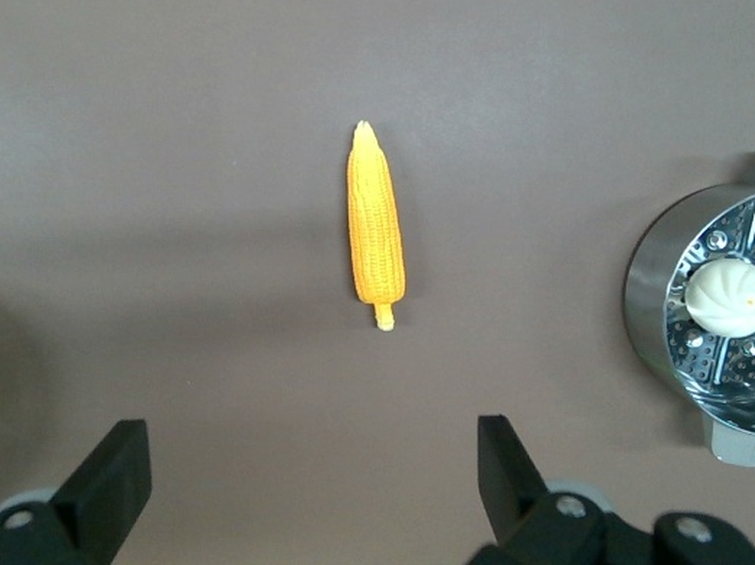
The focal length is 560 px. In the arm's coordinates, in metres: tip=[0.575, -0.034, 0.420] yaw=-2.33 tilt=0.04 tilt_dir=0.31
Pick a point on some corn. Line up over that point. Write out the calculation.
Corn: pixel (375, 227)
Going straight down, the gripper lands at: (350, 241)
Error right in the picture ≈ 0.024 m
Error up in the picture ≈ 0.016 m
Picture right, in the arm's axes = (cos(yaw), sin(yaw)) = (cos(-2.33), sin(-2.33)) = (-0.688, -0.725)
Picture up, in the arm's axes = (-sin(yaw), cos(yaw)) = (0.725, -0.688)
Move = error right * picture right + error up * picture up = 0.024 * (-0.688, -0.725) + 0.016 * (0.725, -0.688) = (-0.005, -0.028) m
New position = tip + move = (0.575, -0.034) + (-0.005, -0.028) = (0.570, -0.062) m
Length of the move = sqrt((-0.005)^2 + (-0.028)^2) = 0.028 m
Lined up before the move (within 0.02 m)? 0.028 >= 0.02, so no
